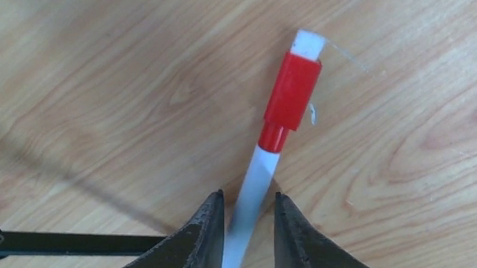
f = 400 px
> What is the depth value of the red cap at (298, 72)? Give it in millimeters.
127 millimeters.
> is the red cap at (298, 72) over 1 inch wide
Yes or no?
No.
